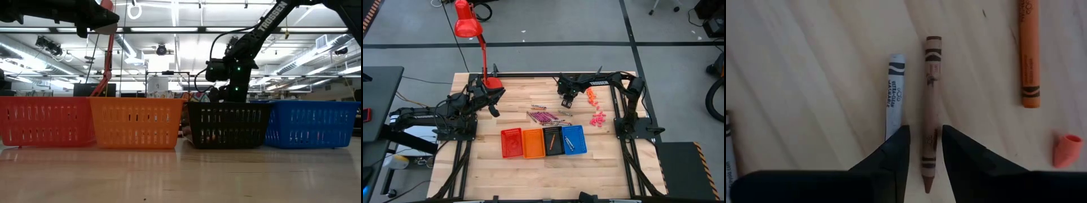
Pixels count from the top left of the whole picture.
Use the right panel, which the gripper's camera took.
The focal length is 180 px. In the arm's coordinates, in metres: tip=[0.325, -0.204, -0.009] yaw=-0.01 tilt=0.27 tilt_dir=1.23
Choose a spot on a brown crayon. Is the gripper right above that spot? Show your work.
Brown crayon: pixel (932, 101)
Spot straight below the gripper: (926, 133)
Offset right in the image ≈ 0.001 m
Offset up in the image ≈ 0.020 m
Image right, in the arm's axes = (cos(yaw), sin(yaw)) = (cos(-0.01), sin(-0.01)) = (1.000, -0.010)
Image up, in the arm's axes = (-sin(yaw), cos(yaw)) = (0.010, 1.000)
Move = offset right × image right + offset up × image up = 0.001 × (1.000, -0.010) + 0.020 × (0.010, 1.000) = (0.001, 0.020) m
Goal = tip + move = (0.325, -0.204) + (0.001, 0.020) = (0.326, -0.184) m
Length of the move = √(0.001² + 0.020²) = 0.02002 m
Lined up (within 0.02 m)? 0.02002 ≥ 0.02, so no
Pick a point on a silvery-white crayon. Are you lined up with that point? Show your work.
Silvery-white crayon: pixel (894, 93)
Spot straight below the gripper: (926, 133)
Offset right in the image ≈ -0.018 m
Offset up in the image ≈ 0.025 m
Image right, in the arm's axes = (cos(yaw), sin(yaw)) = (cos(-0.01), sin(-0.01)) = (1.000, -0.010)
Image up, in the arm's axes = (-sin(yaw), cos(yaw)) = (0.010, 1.000)
Move = offset right × image right + offset up × image up = -0.018 × (1.000, -0.010) + 0.025 × (0.010, 1.000) = (-0.018, 0.025) m
Goal = tip + move = (0.325, -0.204) + (-0.018, 0.025) = (0.307, -0.179) m
Length of the move = √((-0.018)² + 0.025²) = 0.031 m
Lined up (within 0.02 m)? 0.031 ≥ 0.02, so no
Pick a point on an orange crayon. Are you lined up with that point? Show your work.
Orange crayon: pixel (1029, 53)
Spot straight below the gripper: (926, 133)
Offset right in the image ≈ 0.054 m
Offset up in the image ≈ 0.046 m
Image right, in the arm's axes = (cos(yaw), sin(yaw)) = (cos(-0.01), sin(-0.01)) = (1.000, -0.010)
Image up, in the arm's axes = (-sin(yaw), cos(yaw)) = (0.010, 1.000)
Move = offset right × image right + offset up × image up = 0.054 × (1.000, -0.010) + 0.046 × (0.010, 1.000) = (0.054, 0.045) m
Goal = tip + move = (0.325, -0.204) + (0.054, 0.045) = (0.379, -0.159) m
Length of the move = √(0.054² + 0.045²) = 0.070 m
Lined up (within 0.02 m)? 0.070 ≥ 0.02, so no
